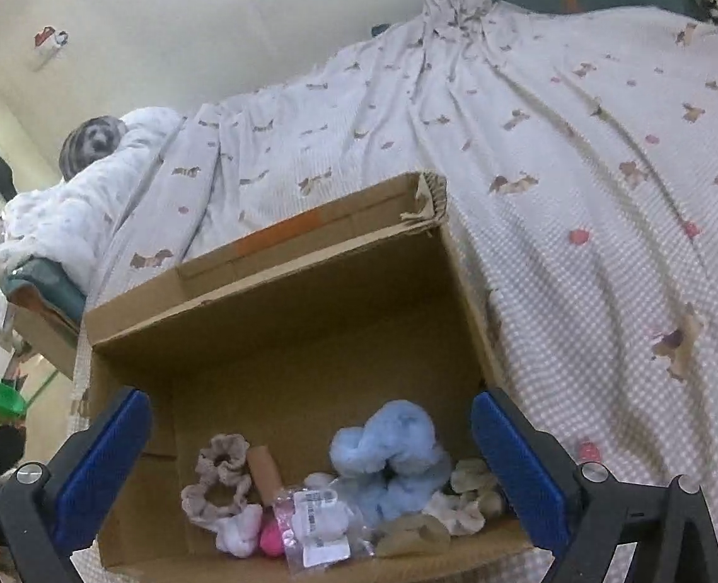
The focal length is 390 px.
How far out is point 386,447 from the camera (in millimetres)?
220

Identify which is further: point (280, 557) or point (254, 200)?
point (254, 200)

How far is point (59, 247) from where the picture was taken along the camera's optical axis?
511 millimetres

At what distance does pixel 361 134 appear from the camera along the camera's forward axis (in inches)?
29.29

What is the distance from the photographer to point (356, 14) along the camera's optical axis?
1347 mm

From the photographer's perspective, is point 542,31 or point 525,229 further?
point 542,31

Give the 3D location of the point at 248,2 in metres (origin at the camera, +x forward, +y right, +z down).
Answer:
(1.218, -0.418, -1.186)

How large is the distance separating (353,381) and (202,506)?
164 millimetres

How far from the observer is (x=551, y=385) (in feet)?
0.871

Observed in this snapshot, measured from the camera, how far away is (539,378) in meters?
0.271

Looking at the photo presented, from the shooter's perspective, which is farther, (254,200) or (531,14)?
(531,14)

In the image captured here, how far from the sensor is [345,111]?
89.2 cm

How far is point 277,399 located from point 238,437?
0.048 meters

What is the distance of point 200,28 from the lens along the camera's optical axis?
1228 mm

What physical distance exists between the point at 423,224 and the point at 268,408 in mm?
199

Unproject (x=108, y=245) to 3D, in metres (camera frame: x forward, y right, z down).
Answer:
(0.642, -0.486, -0.089)

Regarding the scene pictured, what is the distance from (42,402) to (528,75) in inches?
92.47

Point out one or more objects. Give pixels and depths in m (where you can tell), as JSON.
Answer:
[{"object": "clear plastic packet", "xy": [318, 524]}, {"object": "open cardboard box", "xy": [292, 329], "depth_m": 0.299}, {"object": "white scrunchie", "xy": [239, 532], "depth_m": 0.244}, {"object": "beige scrunchie", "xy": [217, 474], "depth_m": 0.283}, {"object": "fluffy light-blue scrunchie", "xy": [391, 459], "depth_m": 0.228}]
